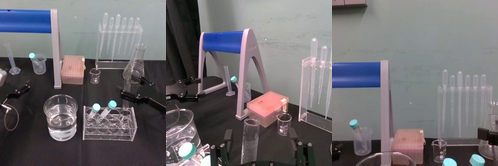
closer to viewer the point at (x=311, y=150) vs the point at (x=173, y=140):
The point at (x=311, y=150).
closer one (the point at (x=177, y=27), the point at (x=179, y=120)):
The point at (x=179, y=120).
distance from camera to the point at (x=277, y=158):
30.5 cm.
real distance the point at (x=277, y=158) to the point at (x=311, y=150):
19.3 cm.
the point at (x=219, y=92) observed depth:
65.8 cm.
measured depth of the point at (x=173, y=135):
23.9 cm.
